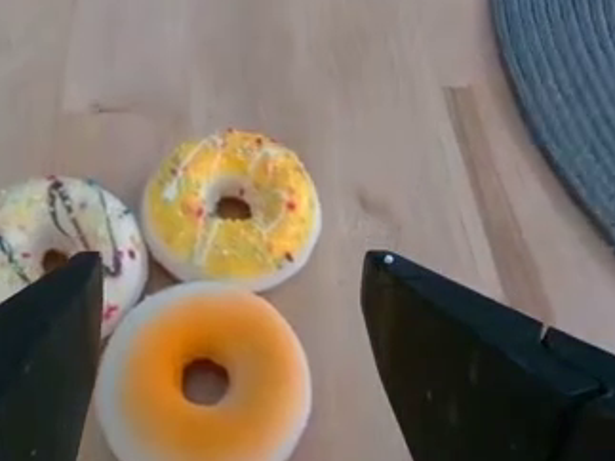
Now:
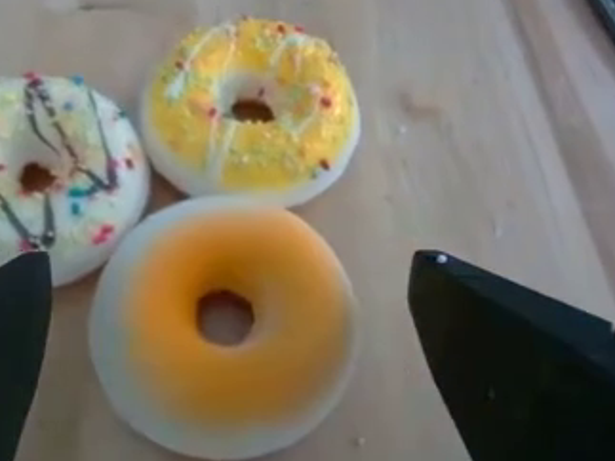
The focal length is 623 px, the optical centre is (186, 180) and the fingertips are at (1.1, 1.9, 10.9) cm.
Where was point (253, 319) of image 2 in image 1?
[228, 383]
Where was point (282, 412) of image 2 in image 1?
[248, 459]
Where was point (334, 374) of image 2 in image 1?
[290, 428]
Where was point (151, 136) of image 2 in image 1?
[150, 229]
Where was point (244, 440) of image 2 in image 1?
out of view
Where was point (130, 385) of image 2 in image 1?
[129, 436]
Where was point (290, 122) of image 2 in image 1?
[262, 222]
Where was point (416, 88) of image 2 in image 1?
[370, 186]
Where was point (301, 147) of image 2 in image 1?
[269, 243]
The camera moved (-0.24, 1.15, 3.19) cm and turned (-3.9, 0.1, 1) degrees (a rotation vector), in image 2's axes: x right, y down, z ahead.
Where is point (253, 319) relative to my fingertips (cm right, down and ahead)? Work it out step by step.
In image 1: (228, 383)
Lens distortion: small
Corrected for the turn = (228, 383) rotated by (3.9, -0.1, -1) degrees = (229, 336)
Parallax in x = 229 - 253 = -24 px
Pixels from centre = 229 - 186 = 43 px
Depth = (focal length * move right - pixels from centre * move ahead) / parallax = (623 * (-0.24) - 43 * 3.19) / (-24) = (-149.52 - 137.17) / (-24) = -286.69 / (-24) = 11.9 cm
Right of the camera = (x - centre x) * depth / focal length = (253 - 186) * 11.9 / 623 = 1.3 cm
Down from the camera = (y - centre y) * depth / focal length = (319 - 180) * 11.9 / 623 = 2.7 cm
Offset = (right, down, depth) - fingertips = (1.3, 2.7, 11.9) - (1.1, 1.9, 10.9) = (0.2, 0.8, 1.0) cm
Between the fingers? maybe
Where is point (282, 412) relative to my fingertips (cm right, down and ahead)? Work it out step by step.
In image 1: (248, 459)
Lens distortion: small
Corrected for the turn = (248, 459) rotated by (3.9, -0.1, -1) degrees = (250, 408)
Parallax in x = 250 - 282 = -32 px
Pixels from centre = 250 - 186 = 64 px
Depth = (focal length * move right - pixels from centre * move ahead) / parallax = (623 * (-0.24) - 64 * 3.19) / (-32) = (-149.52 - 204.16) / (-32) = -353.68 / (-32) = 11.1 cm
Right of the camera = (x - centre x) * depth / focal length = (282 - 186) * 11.1 / 623 = 1.7 cm
Down from the camera = (y - centre y) * depth / focal length = (412 - 180) * 11.1 / 623 = 4.1 cm
Offset = (right, down, depth) - fingertips = (1.7, 4.1, 11.1) - (1.1, 1.9, 10.9) = (0.6, 2.2, 0.2) cm
Between the fingers? no
